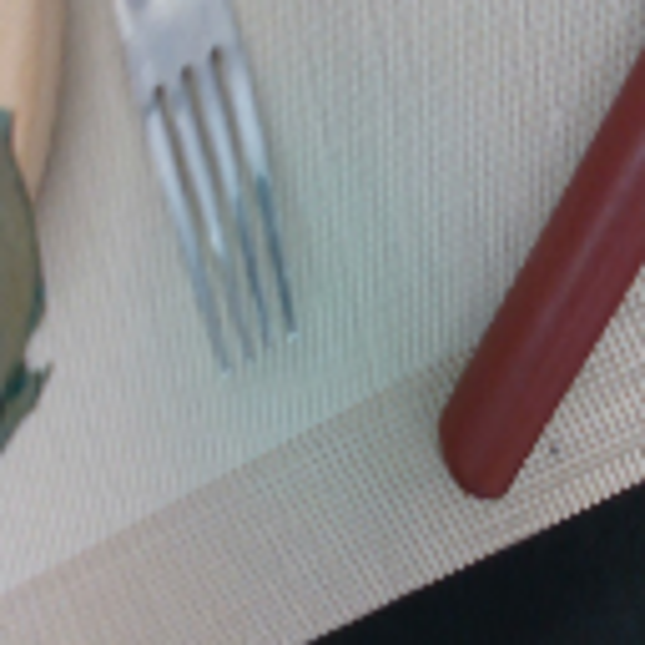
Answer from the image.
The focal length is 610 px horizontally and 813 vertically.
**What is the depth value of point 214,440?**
0.155 m

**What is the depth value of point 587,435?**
0.151 m

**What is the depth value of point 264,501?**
0.159 m

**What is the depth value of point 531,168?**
0.137 m

